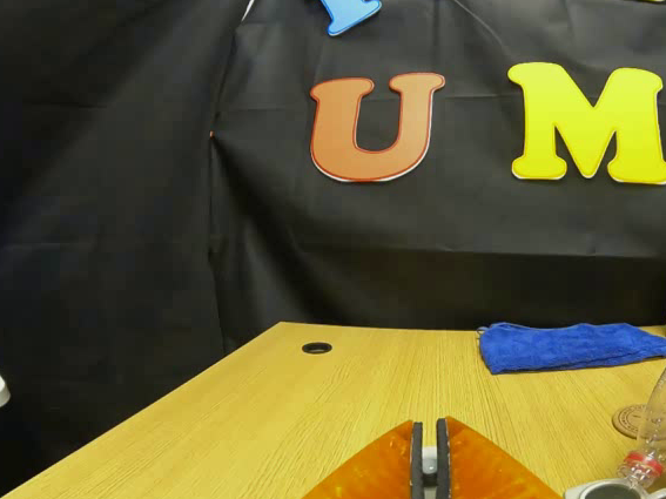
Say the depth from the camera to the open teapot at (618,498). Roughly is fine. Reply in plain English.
The distance from the camera to the open teapot at (618,498) comes out to 13 centimetres.
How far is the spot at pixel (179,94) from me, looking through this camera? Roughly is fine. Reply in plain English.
The spot at pixel (179,94) appears at a camera distance of 79 centimetres.
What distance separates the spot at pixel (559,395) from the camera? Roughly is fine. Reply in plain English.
In camera coordinates, the spot at pixel (559,395) has a depth of 38 centimetres.
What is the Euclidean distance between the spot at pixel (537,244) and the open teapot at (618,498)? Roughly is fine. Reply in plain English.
Taking depth into account, the spot at pixel (537,244) and the open teapot at (618,498) are 59 centimetres apart.
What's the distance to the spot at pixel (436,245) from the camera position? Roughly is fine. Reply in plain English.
The spot at pixel (436,245) has a depth from the camera of 72 centimetres.
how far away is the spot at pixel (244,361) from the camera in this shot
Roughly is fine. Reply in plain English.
The image puts the spot at pixel (244,361) at a depth of 57 centimetres.
